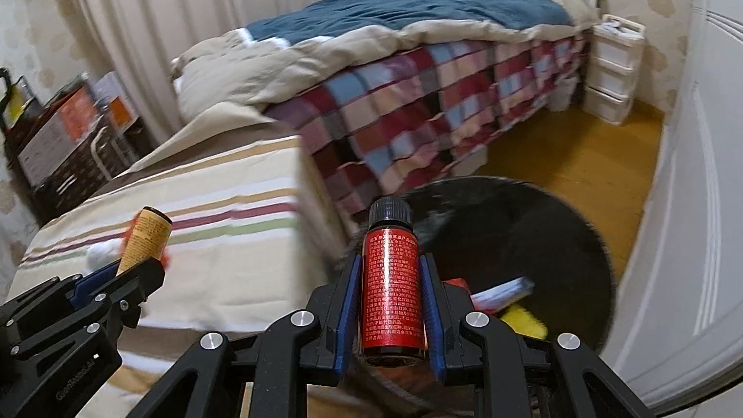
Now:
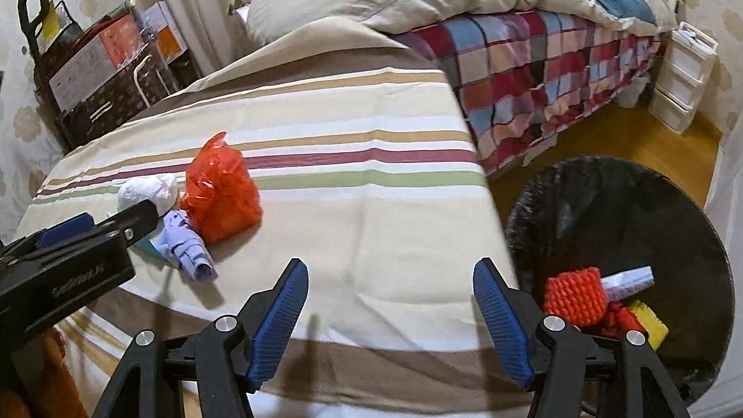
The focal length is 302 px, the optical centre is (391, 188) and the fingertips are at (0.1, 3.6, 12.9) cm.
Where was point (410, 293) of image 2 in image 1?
[233, 299]
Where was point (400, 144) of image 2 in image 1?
[248, 204]
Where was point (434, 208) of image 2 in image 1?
[256, 247]
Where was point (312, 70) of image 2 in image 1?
[210, 148]
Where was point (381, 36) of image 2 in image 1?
[253, 115]
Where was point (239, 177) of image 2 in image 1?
[157, 238]
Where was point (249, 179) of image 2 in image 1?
[165, 238]
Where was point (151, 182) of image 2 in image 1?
[106, 245]
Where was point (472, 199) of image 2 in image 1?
[280, 237]
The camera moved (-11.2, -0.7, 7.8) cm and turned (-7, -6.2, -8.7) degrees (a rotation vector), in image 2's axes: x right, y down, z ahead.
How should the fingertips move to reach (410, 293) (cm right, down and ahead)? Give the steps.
Match in image 1: (233, 299)
Lens distortion: too large to triangulate
Estimated depth: about 13.0 cm
Right of the camera: about 0.8 cm
Down from the camera: about 4.7 cm
From the fingertips = (right, down, depth) - fingertips = (0.8, 4.7, 13.0) - (0.1, 3.6, 12.9) = (0.7, 1.1, 0.1) cm
Between the fingers? maybe
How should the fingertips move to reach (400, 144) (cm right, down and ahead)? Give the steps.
Match in image 1: (248, 204)
Lens distortion: too large to triangulate
Estimated depth: about 20.1 cm
Right of the camera = (x - centre x) * depth / focal length = (400 - 391) * 20.1 / 302 = 0.6 cm
Down from the camera = (y - centre y) * depth / focal length = (144 - 188) * 20.1 / 302 = -2.9 cm
From the fingertips = (right, down, depth) - fingertips = (0.6, -2.9, 20.1) - (0.1, 3.6, 12.9) = (0.5, -6.5, 7.2) cm
Between the fingers? no
